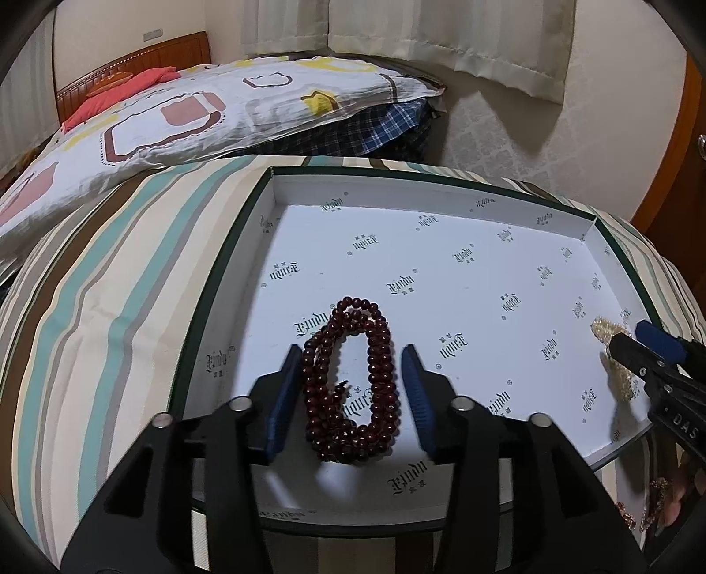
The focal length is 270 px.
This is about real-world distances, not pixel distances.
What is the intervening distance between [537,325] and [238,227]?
19.8 cm

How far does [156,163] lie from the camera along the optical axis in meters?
0.318

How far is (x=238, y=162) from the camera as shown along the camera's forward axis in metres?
0.289

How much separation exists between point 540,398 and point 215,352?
0.174 metres

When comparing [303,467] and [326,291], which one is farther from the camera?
[326,291]

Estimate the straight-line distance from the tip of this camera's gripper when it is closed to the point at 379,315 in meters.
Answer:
0.026

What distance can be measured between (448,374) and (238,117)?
0.531 meters

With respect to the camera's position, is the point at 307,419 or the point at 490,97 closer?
the point at 307,419

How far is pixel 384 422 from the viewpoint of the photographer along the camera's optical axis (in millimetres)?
105

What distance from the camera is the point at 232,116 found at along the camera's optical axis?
406 millimetres

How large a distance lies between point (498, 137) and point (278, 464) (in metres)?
0.911

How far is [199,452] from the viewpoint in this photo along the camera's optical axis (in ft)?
0.201

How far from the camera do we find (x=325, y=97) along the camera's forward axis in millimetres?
494

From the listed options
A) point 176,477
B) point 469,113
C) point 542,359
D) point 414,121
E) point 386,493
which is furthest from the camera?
point 469,113

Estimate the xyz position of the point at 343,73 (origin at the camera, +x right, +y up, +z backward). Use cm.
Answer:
(-2.3, 56.4, -56.8)

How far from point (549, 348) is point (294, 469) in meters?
0.162

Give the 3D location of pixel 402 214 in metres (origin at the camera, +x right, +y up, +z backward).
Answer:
(0.039, 0.056, -0.209)

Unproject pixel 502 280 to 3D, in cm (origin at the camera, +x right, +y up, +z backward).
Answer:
(10.6, 0.3, -17.2)

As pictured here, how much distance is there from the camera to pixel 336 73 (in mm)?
563

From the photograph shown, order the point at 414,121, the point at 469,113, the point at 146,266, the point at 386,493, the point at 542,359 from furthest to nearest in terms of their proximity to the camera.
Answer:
the point at 469,113 > the point at 414,121 > the point at 146,266 > the point at 542,359 > the point at 386,493

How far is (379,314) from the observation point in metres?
0.141

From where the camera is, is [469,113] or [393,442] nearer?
[393,442]

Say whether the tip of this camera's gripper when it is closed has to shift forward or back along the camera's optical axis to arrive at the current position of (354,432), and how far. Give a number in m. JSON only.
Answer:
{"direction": "back", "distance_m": 0.029}

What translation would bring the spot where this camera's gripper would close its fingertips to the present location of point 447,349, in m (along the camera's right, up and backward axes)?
(0.051, 0.000, -0.007)

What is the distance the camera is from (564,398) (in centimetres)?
11.5

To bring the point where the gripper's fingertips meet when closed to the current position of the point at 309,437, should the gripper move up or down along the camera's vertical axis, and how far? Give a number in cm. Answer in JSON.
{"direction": "down", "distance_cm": 2.8}

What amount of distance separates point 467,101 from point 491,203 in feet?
2.351
